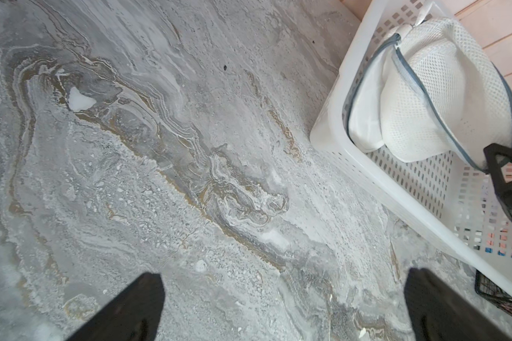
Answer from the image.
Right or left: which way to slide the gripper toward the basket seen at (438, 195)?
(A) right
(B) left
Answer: (A) right
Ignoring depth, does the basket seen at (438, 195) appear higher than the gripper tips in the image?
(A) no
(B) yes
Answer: (B) yes
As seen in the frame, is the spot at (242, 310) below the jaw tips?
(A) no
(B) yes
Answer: (B) yes
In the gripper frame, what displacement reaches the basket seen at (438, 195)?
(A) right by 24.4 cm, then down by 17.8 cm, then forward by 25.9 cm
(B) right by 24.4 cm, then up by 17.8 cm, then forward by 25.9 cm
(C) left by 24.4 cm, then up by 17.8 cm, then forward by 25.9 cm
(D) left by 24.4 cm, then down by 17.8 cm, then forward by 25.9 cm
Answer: (A) right by 24.4 cm, then down by 17.8 cm, then forward by 25.9 cm
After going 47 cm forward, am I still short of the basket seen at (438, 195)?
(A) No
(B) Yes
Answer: (A) No
